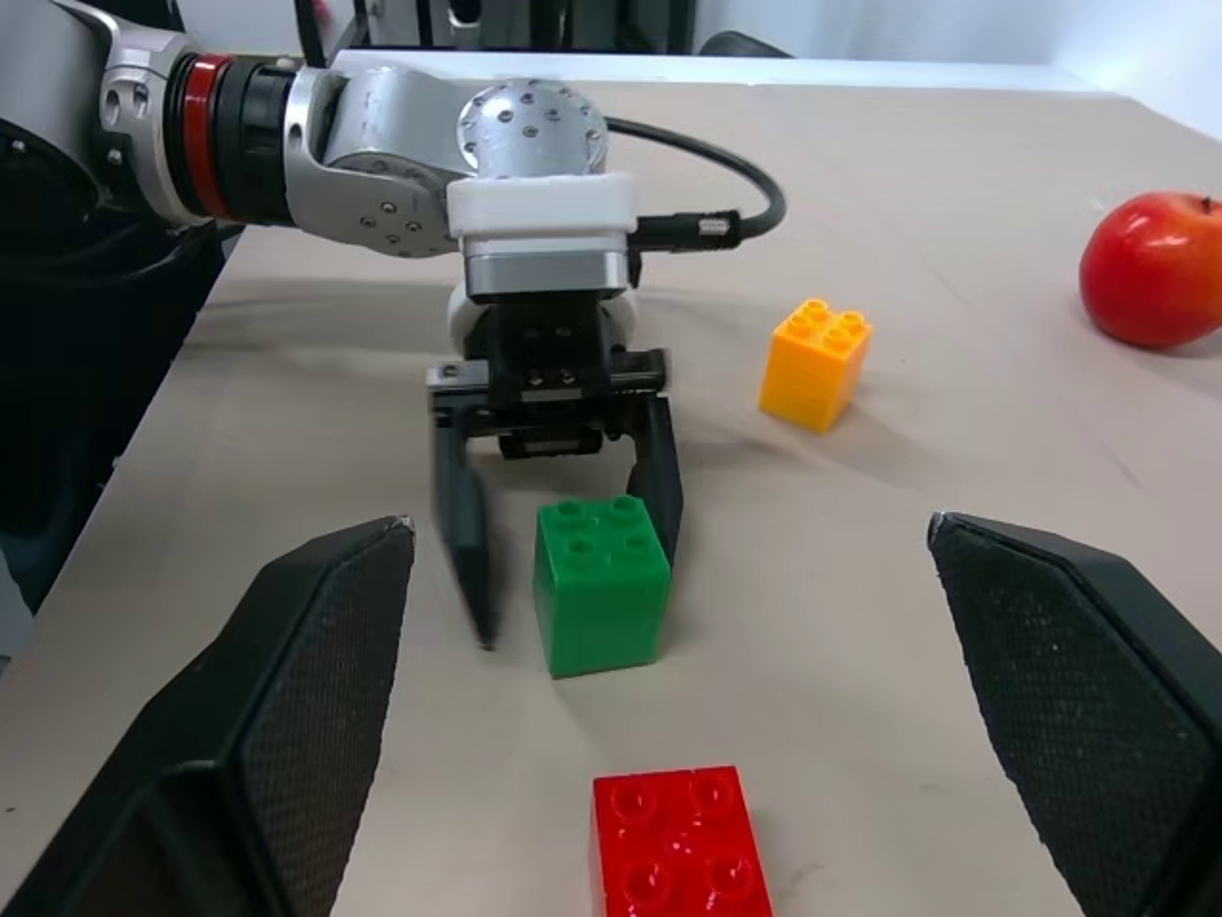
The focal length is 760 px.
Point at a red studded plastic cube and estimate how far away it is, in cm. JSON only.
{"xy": [678, 866], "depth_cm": 15.9}
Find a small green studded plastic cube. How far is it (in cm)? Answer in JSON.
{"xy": [602, 581], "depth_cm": 20.6}
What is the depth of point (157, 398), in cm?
31.6
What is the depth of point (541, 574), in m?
0.225
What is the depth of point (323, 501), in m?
0.275
